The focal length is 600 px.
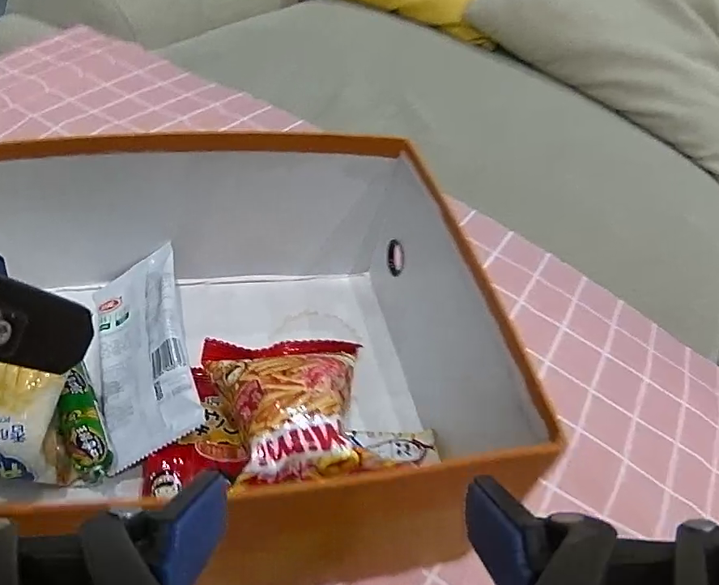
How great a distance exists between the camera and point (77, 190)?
0.316m

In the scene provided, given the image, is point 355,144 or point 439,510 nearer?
point 439,510

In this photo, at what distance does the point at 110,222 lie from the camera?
0.341 meters

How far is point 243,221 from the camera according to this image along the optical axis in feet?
1.212

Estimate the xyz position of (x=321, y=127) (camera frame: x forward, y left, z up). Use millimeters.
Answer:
(583, 37, 163)

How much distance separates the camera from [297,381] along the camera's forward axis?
0.885 ft

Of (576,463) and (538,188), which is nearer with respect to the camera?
(576,463)

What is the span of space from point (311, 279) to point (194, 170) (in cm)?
12.1

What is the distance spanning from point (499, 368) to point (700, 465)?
231mm

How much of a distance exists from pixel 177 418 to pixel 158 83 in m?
0.436

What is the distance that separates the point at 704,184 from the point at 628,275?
294mm

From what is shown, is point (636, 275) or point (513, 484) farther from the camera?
point (636, 275)

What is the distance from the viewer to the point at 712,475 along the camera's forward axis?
1.224ft

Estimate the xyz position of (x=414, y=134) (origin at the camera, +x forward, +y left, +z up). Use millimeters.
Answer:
(603, -55, 162)

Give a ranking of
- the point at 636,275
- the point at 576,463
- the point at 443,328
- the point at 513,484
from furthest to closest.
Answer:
the point at 636,275 → the point at 576,463 → the point at 443,328 → the point at 513,484

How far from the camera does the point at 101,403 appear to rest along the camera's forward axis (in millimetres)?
300

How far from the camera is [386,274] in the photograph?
39.5 cm

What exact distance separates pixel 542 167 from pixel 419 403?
36.6 centimetres

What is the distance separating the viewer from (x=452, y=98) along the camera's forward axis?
67.6 cm

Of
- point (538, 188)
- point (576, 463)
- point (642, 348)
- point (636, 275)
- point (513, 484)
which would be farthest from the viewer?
point (538, 188)

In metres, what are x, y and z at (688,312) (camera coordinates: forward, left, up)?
(0.526, -0.318, -0.014)

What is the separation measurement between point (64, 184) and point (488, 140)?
446 millimetres

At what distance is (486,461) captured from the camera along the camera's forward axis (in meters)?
0.209
